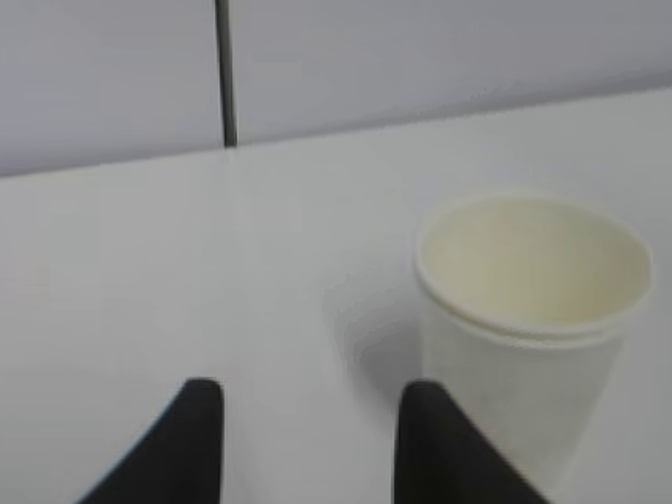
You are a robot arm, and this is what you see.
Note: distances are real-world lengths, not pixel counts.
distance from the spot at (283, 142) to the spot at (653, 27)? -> I'd say 261 millimeters.
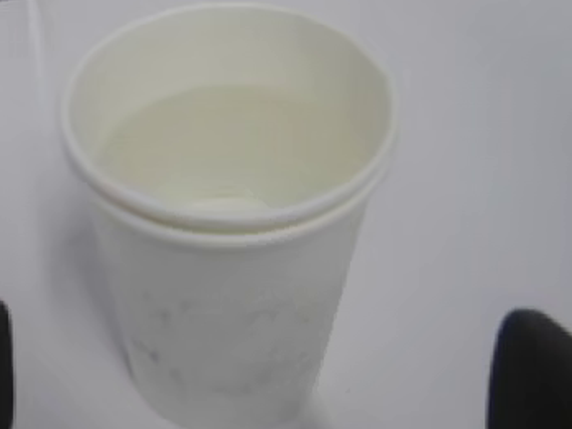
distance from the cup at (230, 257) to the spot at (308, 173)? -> I'd say 71 millimeters.
